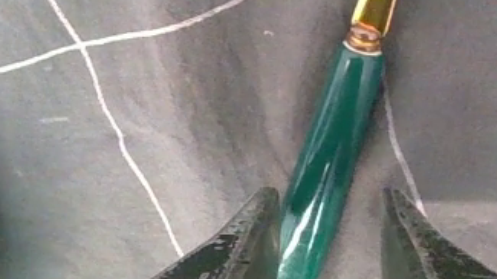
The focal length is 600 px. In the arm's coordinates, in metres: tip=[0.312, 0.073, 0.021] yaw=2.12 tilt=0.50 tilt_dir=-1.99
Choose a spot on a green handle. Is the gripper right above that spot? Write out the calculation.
Green handle: at (315, 200)
Spot straight below the gripper: (330, 192)
Offset right in the image ≈ -0.004 m
Offset up in the image ≈ -0.002 m
Image right, in the arm's axes = (cos(yaw), sin(yaw)) = (cos(2.12), sin(2.12)) = (-0.522, 0.853)
Image up, in the arm's axes = (-sin(yaw), cos(yaw)) = (-0.853, -0.522)
Move = offset right × image right + offset up × image up = -0.004 × (-0.522, 0.853) + (-0.002) × (-0.853, -0.522) = (0.004, -0.002) m
Target = tip + move = (0.312, 0.073) + (0.004, -0.002) = (0.316, 0.071) m
Distance to move = √(0.004² + (-0.002)²) = 0.004 m
Lined up (within 0.02 m)? 0.004 < 0.02, so yes
